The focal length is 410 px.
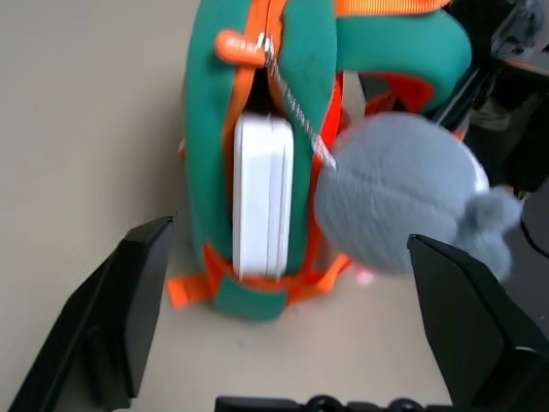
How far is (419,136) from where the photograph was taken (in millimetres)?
192

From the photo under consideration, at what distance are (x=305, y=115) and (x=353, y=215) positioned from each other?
0.053m

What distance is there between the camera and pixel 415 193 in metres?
0.180

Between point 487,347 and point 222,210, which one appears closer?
point 487,347

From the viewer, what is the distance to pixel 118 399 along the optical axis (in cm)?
8.6

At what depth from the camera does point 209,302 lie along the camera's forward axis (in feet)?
1.237

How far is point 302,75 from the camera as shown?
18.8cm

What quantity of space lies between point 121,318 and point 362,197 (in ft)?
0.452

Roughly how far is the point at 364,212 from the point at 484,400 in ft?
0.375

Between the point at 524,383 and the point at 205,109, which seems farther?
the point at 205,109

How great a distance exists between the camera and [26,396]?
6.1 cm

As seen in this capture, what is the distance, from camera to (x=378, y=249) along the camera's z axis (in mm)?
192

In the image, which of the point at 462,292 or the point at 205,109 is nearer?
the point at 462,292

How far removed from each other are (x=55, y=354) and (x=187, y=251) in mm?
329

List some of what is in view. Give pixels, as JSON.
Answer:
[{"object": "shiny chain", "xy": [297, 107]}]

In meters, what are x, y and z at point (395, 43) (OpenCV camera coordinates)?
(0.060, -0.080, 0.206)

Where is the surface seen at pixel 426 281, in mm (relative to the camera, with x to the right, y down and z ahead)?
(43, 22, 116)

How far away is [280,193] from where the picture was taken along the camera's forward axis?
7.98 inches
